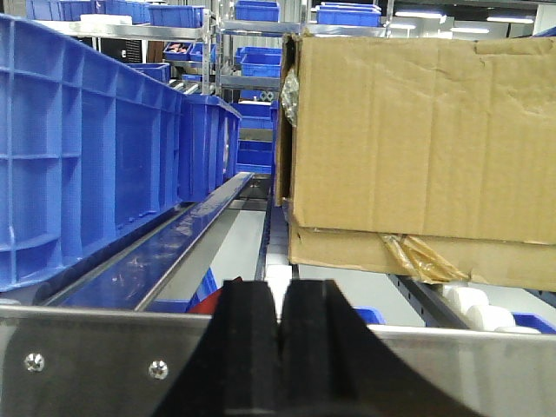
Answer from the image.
How much distance lies between the cardboard box at (416,139) and the blue tote at (88,148), point to point in millimeters? Don't use digits. two hundred fifty-one millimetres
How far back from the lens is the steel rail at (88,357) in millimeters? Don't use digits. one hundred eighty-eight millimetres
Judge whether the blue tote at (88,148) lies more than 800 millimetres away from the camera. no
What is the distance between the camera and the cardboard box at (416,139) in millimeters? Don't use digits. three hundred thirty-four millimetres
What's the camera depth reading for the surface at (550,204) in millimeters? Don't use digits. three hundred twenty-four millimetres
What depth would a depth sensor at the camera report for the surface at (395,143) in millimeters? Don't use digits. three hundred thirty-seven millimetres
From the camera's point of view, which is nearer: the surface at (433,254) or the surface at (480,352)? the surface at (480,352)
Checking: how far is the surface at (192,342) from my camera right now in millimeters? Don't use digits. two hundred ten millimetres
